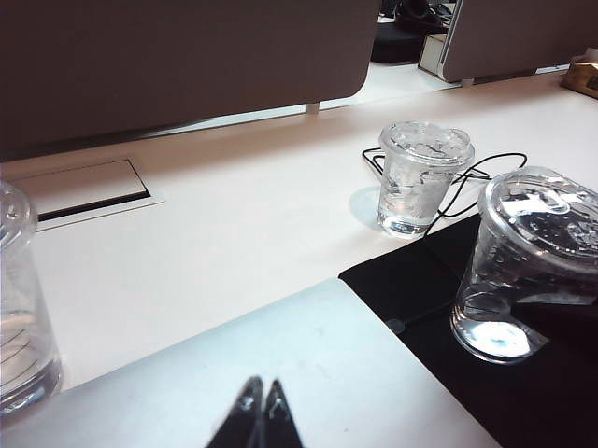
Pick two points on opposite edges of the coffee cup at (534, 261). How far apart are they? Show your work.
Actual size ≈ 14.7 cm
Opposite edges: (510, 364), (556, 171)
Size in pixels = √((556 − 510)² + (364 − 171)²) = 198 px
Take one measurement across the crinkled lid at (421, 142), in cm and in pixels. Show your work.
Actual size ≈ 9.4 cm
Opposite edges: (381, 133), (473, 154)
Size in pixels = √((473 − 381)² + (154 − 133)²) = 94 px
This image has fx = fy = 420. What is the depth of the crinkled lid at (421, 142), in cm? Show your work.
Distance = focal length × actual size / size in pixels = 420 × 9.4 / 94 = 42.0 cm
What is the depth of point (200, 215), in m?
0.472
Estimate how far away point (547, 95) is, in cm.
93.0
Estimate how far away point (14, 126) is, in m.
0.491
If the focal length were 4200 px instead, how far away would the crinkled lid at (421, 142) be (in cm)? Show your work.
Distance = focal length × actual size / size in pixels = 4200 × 9.4 / 94 = 420.0 cm
